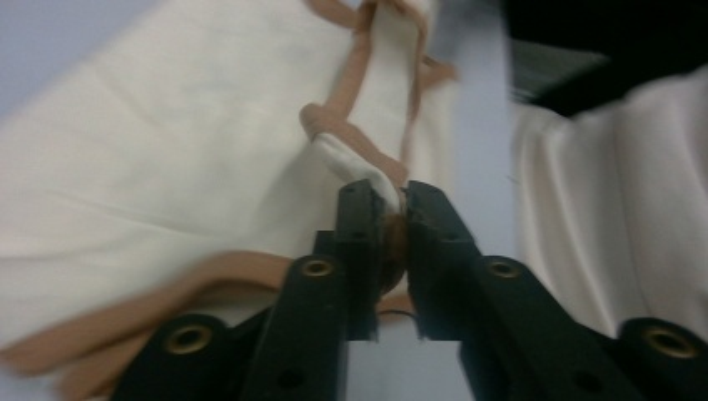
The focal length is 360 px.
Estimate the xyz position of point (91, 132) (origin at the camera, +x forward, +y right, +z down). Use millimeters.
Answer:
(174, -128, -33)

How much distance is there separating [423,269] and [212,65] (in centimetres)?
19.1

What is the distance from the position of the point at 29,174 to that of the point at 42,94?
0.182 ft

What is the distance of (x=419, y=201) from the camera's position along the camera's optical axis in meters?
0.097

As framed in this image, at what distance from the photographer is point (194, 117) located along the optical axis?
18.8 centimetres

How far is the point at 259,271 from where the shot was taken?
0.122 metres

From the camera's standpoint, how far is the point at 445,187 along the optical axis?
0.183 m

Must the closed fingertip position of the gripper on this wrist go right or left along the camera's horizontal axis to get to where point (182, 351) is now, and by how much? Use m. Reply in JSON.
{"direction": "left", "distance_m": 0.037}

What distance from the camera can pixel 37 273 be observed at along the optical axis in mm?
133

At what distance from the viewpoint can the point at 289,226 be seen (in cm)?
15.7

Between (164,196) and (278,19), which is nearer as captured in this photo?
(164,196)

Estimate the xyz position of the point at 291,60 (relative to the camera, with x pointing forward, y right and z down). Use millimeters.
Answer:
(226, -39, -88)

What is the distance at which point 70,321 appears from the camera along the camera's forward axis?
105 mm

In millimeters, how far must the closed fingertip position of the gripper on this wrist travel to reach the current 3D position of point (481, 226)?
78

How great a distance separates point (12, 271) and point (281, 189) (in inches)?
4.07

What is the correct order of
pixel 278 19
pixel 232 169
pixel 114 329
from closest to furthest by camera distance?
pixel 114 329 → pixel 232 169 → pixel 278 19

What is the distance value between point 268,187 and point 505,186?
121 millimetres

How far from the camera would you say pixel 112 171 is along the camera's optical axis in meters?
0.163

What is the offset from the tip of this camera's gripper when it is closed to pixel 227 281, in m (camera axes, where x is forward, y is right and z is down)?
(0.008, -0.052, 0.020)

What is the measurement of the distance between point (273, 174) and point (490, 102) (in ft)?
0.477

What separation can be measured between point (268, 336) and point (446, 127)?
0.178 m

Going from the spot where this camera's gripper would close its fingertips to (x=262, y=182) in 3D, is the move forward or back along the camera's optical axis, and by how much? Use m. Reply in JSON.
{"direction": "forward", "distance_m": 0.055}

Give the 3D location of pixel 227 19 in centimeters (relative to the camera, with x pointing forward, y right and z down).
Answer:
(24.5, -8.6, -12.3)

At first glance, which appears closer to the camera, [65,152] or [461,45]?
[65,152]

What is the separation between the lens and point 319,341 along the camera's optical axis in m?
0.055

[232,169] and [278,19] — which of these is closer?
[232,169]

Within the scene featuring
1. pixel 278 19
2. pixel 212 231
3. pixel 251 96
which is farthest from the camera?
pixel 278 19
